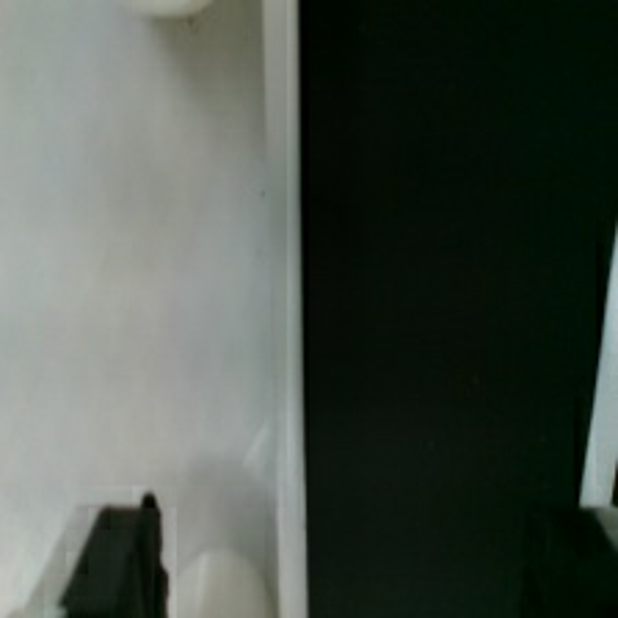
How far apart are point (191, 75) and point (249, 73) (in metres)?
0.015

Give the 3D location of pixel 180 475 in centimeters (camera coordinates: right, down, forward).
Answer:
(-4.0, 2.9, 13.1)

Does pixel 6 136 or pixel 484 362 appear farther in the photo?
pixel 484 362

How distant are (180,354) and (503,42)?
0.331 ft

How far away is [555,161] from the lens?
0.406 ft

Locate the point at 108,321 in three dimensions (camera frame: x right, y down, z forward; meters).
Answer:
(-0.057, 0.003, 0.122)

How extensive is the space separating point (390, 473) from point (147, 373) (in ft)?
0.230

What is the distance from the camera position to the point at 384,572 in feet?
0.401

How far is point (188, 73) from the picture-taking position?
0.366ft

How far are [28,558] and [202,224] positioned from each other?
0.254ft

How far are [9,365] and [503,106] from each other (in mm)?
141

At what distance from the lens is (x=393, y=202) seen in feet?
0.345

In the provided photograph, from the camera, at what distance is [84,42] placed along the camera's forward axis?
10.9 centimetres

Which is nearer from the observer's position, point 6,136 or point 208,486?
point 6,136

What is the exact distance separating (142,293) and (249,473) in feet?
0.141

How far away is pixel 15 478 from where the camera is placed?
125 mm

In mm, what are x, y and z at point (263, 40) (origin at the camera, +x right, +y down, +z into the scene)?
(-12, -37, 108)

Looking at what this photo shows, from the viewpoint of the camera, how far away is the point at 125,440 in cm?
12.8

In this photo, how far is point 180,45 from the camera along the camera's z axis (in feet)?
0.362

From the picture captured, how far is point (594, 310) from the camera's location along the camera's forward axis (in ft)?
0.436
